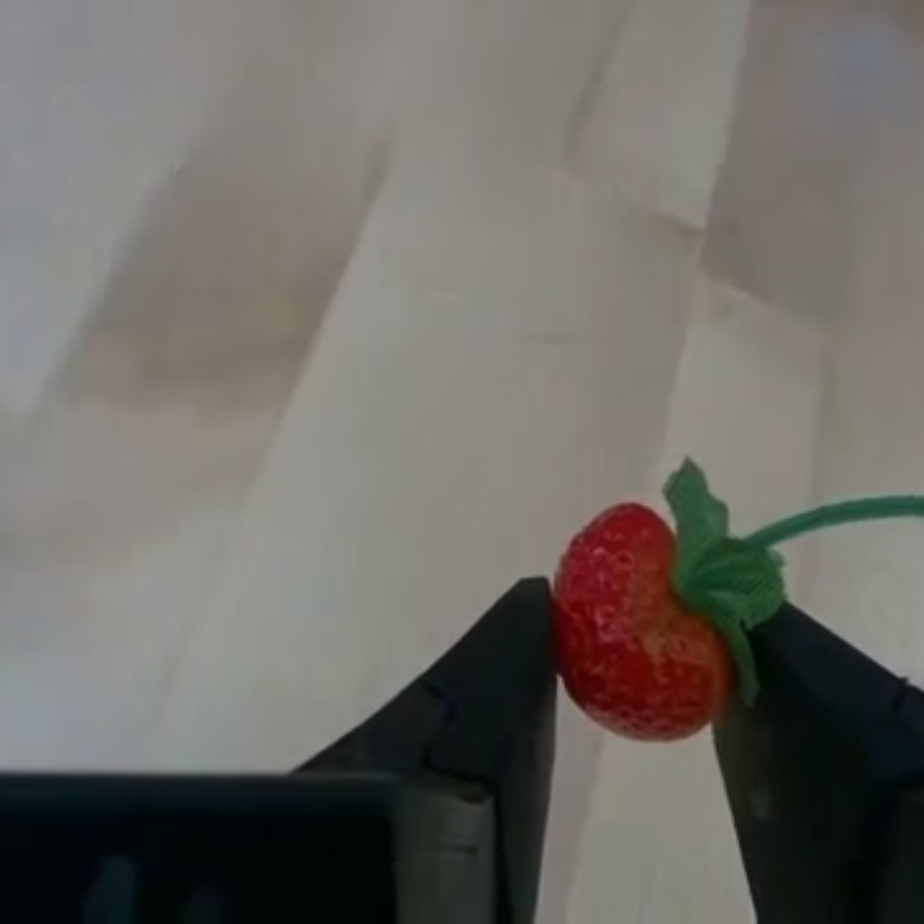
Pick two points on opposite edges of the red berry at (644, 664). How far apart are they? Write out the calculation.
Actual size ≈ 2.6 cm
Edge pixels: (581, 531), (679, 737)
Size in pixels = √((679 − 581)² + (737 − 531)²) = 228 px
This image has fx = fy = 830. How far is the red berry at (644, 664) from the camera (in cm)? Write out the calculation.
Distance from the camera = focal length × actual size ÷ size in pixels = 830 × 2.6 ÷ 228 = 9.5 cm
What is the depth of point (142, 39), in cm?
21.3
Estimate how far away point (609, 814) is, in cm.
18.7
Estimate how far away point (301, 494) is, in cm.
18.8
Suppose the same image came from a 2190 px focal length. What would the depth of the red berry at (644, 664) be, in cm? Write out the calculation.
Distance from the camera = focal length × actual size ÷ size in pixels = 2190 × 2.6 ÷ 228 = 25.0 cm
